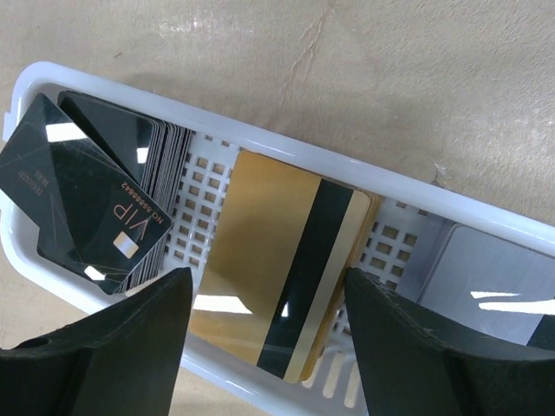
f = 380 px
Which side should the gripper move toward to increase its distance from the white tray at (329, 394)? Left
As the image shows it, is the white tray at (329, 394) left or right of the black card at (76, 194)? Right
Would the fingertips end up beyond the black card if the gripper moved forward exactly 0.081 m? Yes
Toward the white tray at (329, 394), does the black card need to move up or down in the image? Down
